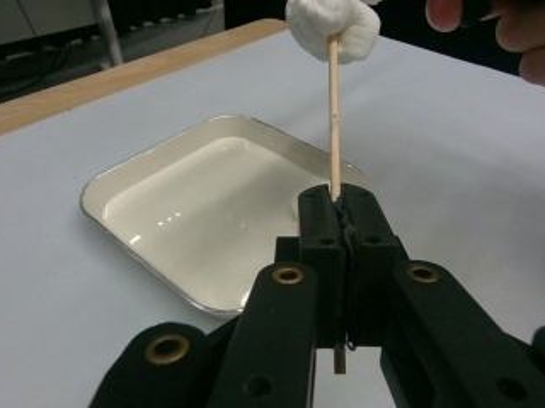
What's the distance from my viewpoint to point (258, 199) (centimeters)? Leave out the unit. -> 26.7
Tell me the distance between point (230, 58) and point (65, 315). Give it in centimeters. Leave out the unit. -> 34.7
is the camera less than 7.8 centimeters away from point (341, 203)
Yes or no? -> no
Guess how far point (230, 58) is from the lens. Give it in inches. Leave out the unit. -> 17.7
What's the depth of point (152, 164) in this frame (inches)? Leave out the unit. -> 11.1
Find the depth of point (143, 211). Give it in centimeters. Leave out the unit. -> 25.6
